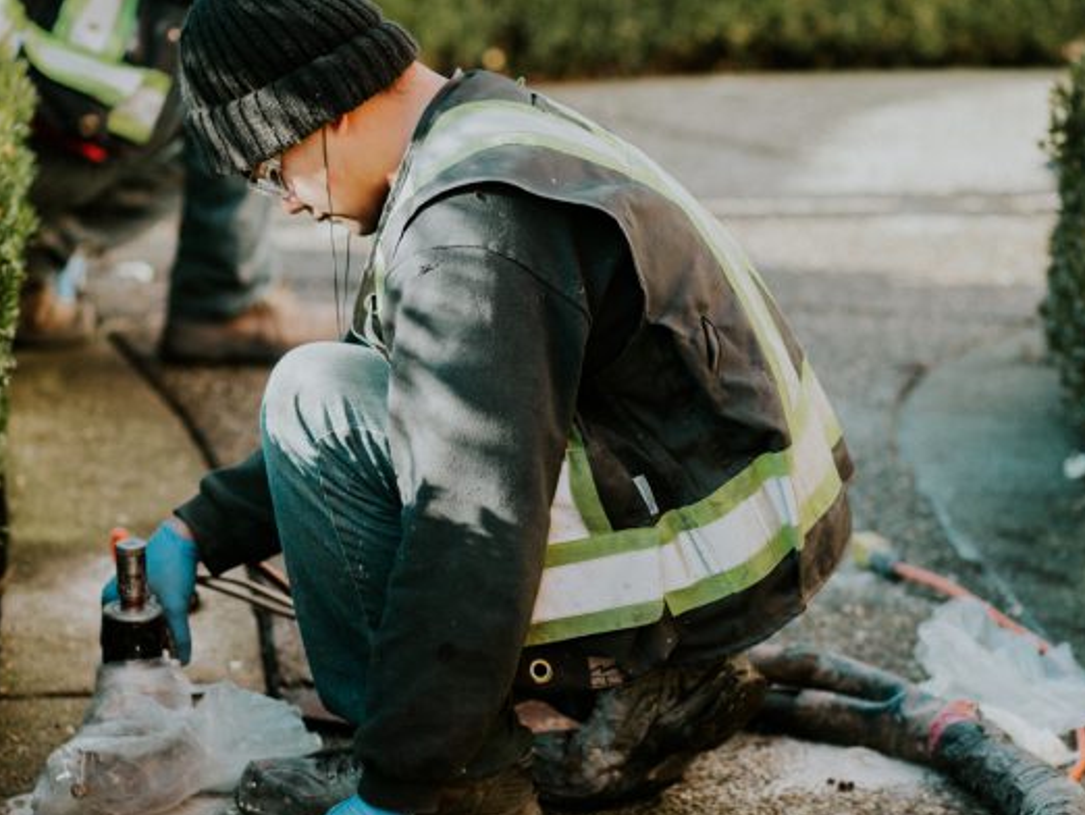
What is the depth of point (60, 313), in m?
5.89
